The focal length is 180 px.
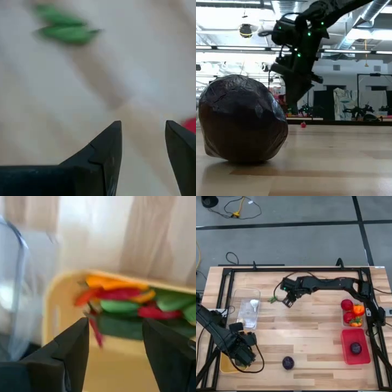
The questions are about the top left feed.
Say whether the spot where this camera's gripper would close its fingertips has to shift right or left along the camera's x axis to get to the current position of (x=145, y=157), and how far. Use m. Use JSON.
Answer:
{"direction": "right", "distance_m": 0.020}

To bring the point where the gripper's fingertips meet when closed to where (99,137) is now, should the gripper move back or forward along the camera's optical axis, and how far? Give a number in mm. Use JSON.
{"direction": "back", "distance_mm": 25}

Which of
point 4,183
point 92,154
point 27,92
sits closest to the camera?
point 4,183

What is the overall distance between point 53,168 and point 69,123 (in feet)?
0.502

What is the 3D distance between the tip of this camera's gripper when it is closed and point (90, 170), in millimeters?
65

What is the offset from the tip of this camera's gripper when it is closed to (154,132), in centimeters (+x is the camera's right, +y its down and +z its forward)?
(3.0, 1.6, 6.9)

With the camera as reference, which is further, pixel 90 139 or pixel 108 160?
pixel 90 139

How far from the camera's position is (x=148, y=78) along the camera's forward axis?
0.179 meters

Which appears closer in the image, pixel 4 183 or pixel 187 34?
pixel 4 183

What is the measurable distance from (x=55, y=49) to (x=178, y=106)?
14.2cm

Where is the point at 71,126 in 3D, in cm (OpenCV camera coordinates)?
(-2.6, 2.9, 18.8)

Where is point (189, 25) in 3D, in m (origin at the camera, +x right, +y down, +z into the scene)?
(0.097, -0.078, 0.176)

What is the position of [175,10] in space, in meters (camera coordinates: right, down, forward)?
(0.083, -0.095, 0.180)

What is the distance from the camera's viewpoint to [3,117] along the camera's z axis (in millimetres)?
199

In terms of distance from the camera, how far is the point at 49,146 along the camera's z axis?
0.190 meters

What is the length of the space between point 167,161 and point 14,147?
15.7 cm

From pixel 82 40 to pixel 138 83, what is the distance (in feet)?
0.233

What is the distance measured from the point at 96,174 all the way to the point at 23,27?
19.5cm

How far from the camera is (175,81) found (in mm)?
175

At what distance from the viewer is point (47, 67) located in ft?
0.643

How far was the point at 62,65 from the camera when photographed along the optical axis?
0.194 m

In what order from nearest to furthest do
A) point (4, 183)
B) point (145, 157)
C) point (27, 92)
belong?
point (4, 183) < point (145, 157) < point (27, 92)

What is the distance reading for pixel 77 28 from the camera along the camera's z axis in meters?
0.183

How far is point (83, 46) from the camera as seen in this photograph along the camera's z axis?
191 millimetres

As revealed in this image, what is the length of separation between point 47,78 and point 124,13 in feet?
0.351

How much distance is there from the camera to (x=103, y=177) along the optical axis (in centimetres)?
6.1

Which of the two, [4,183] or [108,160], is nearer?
[4,183]
